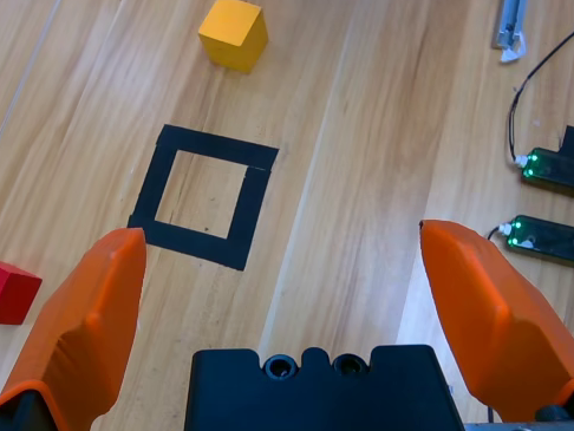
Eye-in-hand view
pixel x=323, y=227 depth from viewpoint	13.9 in
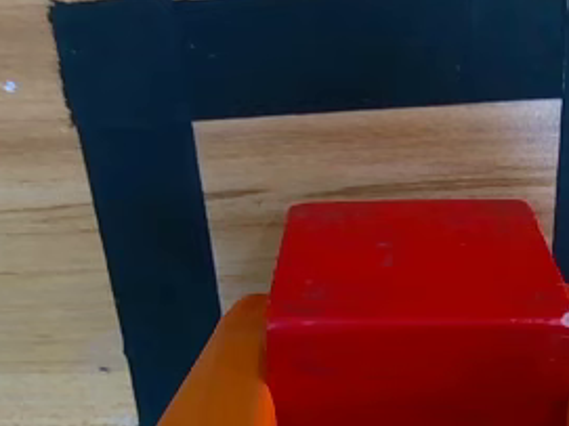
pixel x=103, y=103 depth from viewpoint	5.7 in
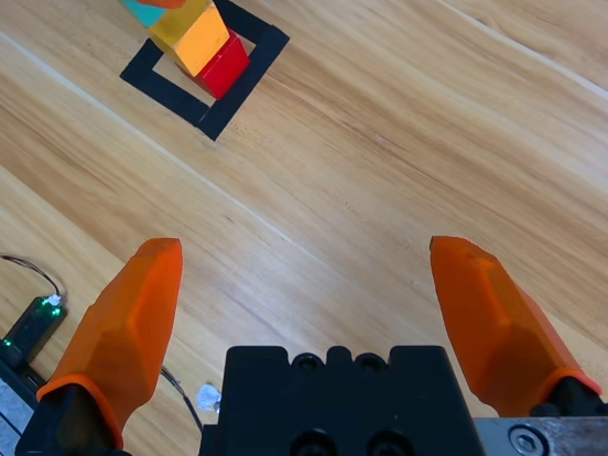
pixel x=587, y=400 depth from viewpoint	3.4 in
